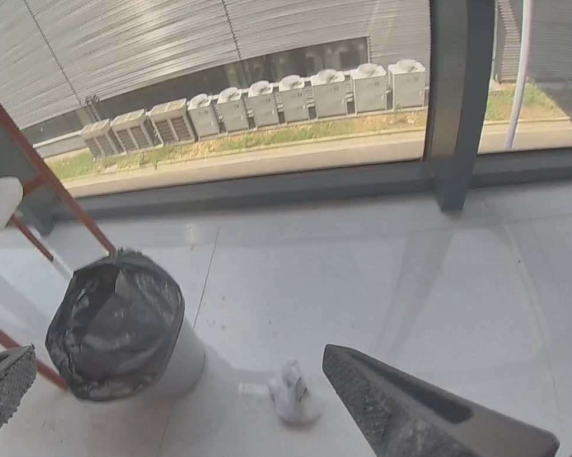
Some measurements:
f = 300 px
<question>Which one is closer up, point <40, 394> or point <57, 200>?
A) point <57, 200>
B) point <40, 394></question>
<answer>B) point <40, 394></answer>
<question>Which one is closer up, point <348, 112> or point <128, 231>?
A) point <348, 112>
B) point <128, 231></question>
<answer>A) point <348, 112></answer>
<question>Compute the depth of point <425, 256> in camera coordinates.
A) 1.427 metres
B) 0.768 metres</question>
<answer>B) 0.768 metres</answer>
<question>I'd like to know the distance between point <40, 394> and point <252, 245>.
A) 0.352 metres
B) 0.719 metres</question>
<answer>B) 0.719 metres</answer>
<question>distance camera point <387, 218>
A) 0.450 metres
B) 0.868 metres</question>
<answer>B) 0.868 metres</answer>
